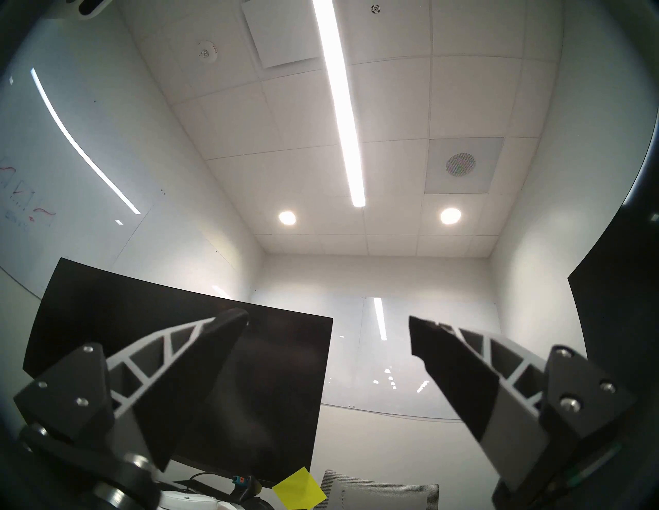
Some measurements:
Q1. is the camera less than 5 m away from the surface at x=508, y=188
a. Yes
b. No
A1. a

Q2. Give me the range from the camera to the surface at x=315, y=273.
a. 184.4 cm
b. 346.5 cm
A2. b

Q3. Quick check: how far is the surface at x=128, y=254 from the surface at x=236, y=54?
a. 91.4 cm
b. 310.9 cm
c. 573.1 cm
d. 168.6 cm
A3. d

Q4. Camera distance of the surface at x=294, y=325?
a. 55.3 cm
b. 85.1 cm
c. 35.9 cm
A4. a

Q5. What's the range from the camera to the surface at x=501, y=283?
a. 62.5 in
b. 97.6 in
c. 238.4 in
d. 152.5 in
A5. b

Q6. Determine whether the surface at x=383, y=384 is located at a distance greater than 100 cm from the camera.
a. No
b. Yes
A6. b

